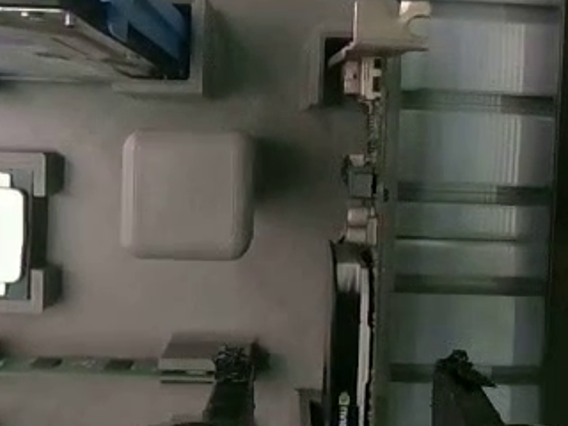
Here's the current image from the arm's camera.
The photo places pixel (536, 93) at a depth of 11.7 inches.
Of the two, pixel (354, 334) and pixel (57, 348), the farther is pixel (57, 348).
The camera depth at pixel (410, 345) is 12.2 inches.
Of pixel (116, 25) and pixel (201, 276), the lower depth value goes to pixel (116, 25).
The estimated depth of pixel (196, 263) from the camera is 11.8 inches.
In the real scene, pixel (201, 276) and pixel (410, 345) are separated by 3.8 inches, point to point.
